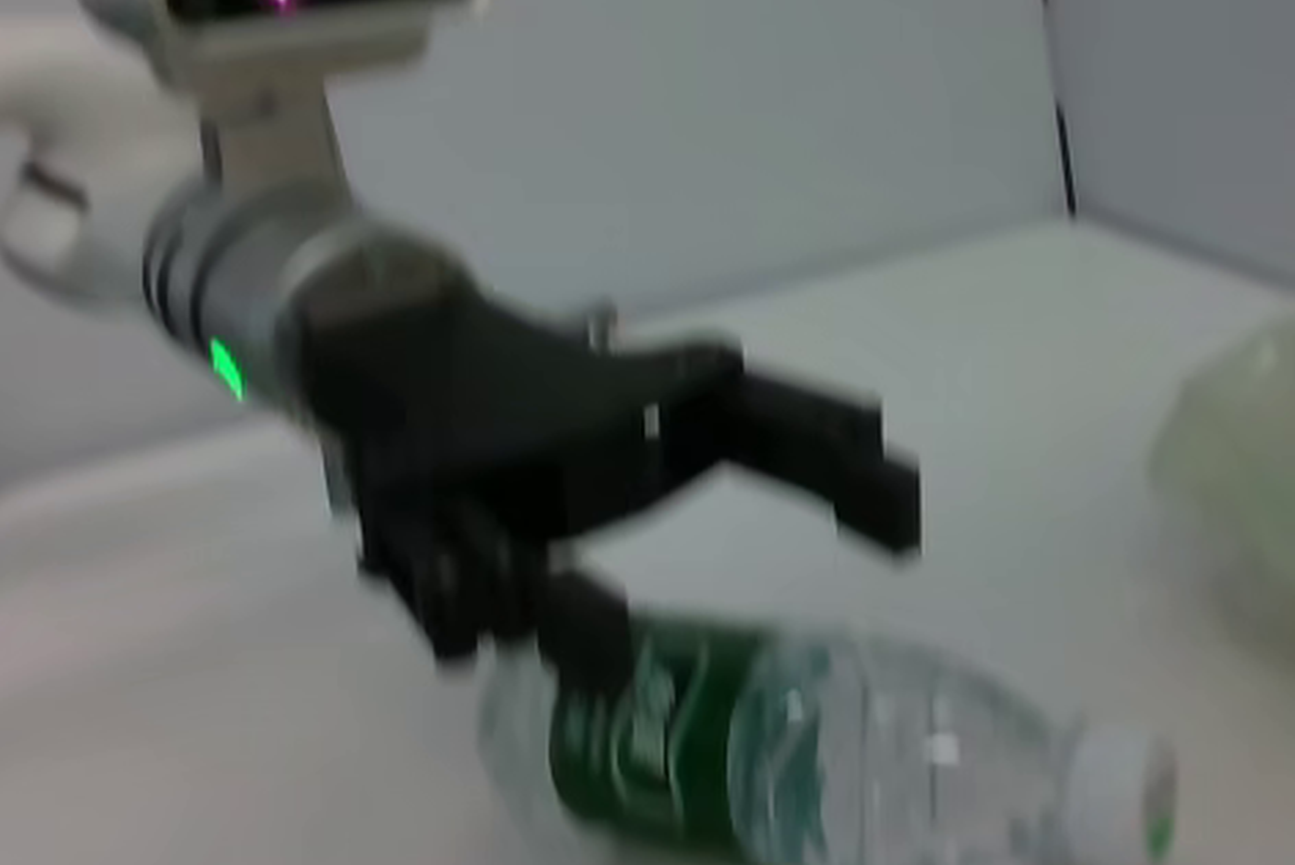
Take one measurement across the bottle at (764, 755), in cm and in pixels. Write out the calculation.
Actual size ≈ 18.0 cm
Opposite edges: (478, 716), (1172, 812)
Apparent size = sqrt((1172 - 478)^2 + (812 - 716)^2) = 701 px
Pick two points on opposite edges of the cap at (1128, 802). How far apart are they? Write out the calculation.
Actual size ≈ 2.5 cm
Opposite edges: (1065, 795), (1174, 808)
Apparent size = sqrt((1174 - 1065)^2 + (808 - 795)^2) = 110 px
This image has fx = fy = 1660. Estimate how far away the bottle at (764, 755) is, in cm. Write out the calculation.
Depth = focal length * actual size / apparent size = 1660 * 18.0 / 701 = 42.6 cm
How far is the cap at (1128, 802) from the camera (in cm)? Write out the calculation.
Depth = focal length * actual size / apparent size = 1660 * 2.5 / 110 = 37.7 cm
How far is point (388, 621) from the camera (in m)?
0.60
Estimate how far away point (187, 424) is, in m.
0.85
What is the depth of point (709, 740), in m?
0.40
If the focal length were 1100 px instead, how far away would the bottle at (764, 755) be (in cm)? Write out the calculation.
Depth = focal length * actual size / apparent size = 1100 * 18.0 / 701 = 28.2 cm
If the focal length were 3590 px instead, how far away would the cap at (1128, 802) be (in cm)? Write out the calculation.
Depth = focal length * actual size / apparent size = 3590 * 2.5 / 110 = 81.6 cm
